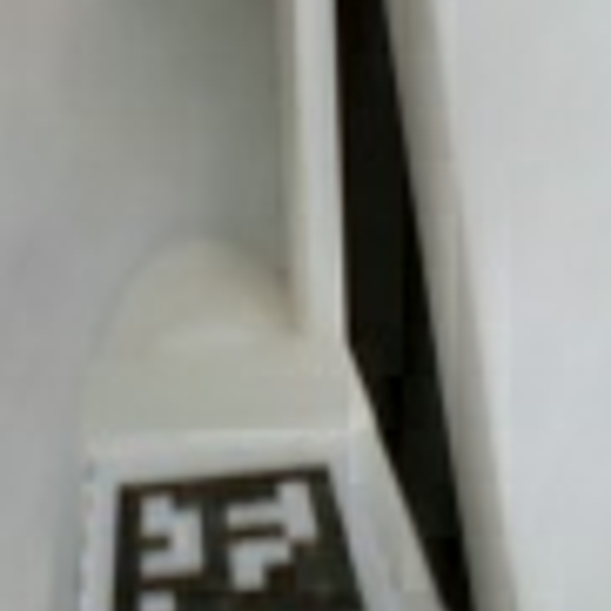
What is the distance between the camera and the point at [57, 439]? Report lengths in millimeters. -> 145 millimeters
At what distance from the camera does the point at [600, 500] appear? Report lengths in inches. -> 4.9 inches
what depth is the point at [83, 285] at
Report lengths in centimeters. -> 14.2 centimeters
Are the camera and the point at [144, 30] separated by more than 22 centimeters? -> no
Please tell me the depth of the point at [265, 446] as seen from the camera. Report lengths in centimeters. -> 9.0 centimeters
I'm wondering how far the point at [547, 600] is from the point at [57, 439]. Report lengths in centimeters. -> 6.6 centimeters
